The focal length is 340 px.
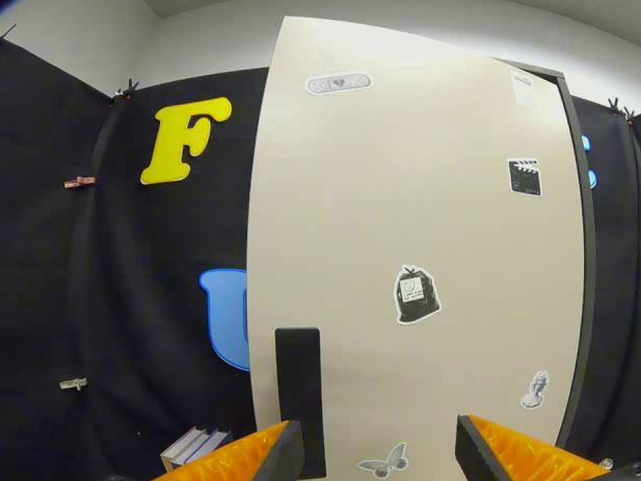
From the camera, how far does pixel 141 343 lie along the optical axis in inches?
29.80

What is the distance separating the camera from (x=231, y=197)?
78.9 centimetres

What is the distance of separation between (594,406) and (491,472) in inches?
45.41

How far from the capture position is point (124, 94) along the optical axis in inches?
36.40

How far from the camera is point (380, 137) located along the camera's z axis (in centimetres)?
27.9

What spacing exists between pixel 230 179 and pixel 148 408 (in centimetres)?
71.5

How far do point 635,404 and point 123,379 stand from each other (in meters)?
1.560

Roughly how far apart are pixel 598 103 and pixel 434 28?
0.680 metres

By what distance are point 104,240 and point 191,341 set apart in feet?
1.368

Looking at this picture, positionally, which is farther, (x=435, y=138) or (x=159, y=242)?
(x=159, y=242)

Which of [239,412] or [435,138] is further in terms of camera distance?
[239,412]

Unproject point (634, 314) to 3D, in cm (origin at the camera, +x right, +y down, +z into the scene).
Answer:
(99.9, 24.0, 72.3)

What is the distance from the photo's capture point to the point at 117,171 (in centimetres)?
85.7

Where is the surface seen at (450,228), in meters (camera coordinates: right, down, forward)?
(0.108, -0.014, 0.271)

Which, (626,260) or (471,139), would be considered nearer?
(471,139)

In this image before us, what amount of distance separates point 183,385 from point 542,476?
0.844 metres

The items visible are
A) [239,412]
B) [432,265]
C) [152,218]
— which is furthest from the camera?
[152,218]

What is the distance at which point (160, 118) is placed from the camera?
0.865 m

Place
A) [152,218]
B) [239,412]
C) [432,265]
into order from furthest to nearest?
[152,218] → [239,412] → [432,265]

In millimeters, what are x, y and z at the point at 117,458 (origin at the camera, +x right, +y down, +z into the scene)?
(-683, 721, 698)

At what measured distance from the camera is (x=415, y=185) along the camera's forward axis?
0.901 feet

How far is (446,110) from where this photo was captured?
28.8 cm

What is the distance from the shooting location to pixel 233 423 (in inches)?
27.31
